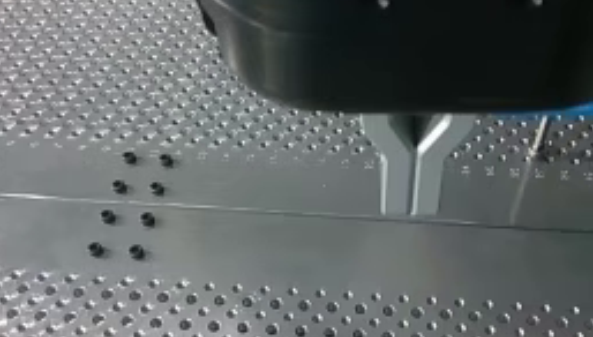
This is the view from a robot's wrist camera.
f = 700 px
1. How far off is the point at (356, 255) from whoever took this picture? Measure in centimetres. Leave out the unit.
52.0
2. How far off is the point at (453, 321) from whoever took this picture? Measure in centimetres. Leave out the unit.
48.0
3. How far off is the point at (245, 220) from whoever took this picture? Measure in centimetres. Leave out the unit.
54.5
